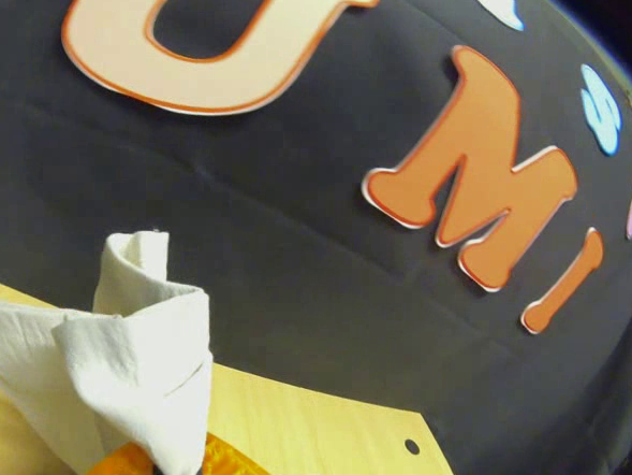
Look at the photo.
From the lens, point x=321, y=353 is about 591mm away.
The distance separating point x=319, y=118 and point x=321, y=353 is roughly 440mm.
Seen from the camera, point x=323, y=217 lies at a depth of 451mm.
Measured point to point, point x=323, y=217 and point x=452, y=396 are 688mm apart.
